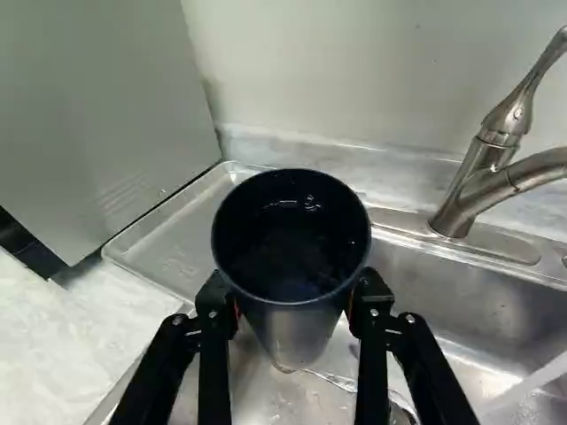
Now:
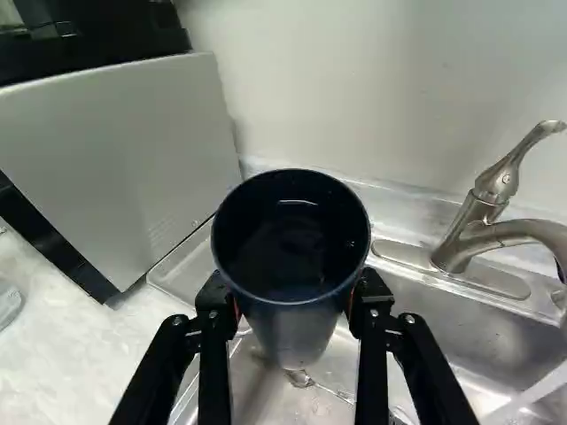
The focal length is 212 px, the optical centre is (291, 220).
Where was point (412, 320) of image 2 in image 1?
on the gripper
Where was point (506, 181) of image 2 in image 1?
[518, 115]
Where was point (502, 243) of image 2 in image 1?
[517, 186]
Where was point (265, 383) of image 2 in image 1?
[247, 370]
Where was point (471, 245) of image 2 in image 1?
[477, 200]
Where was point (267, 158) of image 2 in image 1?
[246, 124]
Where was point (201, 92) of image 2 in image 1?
[161, 34]
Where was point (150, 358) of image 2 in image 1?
on the gripper
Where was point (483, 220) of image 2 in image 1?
[490, 168]
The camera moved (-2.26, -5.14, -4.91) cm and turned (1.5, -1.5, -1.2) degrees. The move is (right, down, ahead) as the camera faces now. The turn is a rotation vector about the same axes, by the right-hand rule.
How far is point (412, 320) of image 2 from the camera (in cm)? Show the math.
Match in image 1: it moves with the camera, so can't triangulate
Depth by eye ≈ 11.6 cm
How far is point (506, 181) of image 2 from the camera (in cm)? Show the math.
Match in image 1: (518, 115)
Lens distortion: too large to triangulate
Depth by eye ≈ 26.3 cm
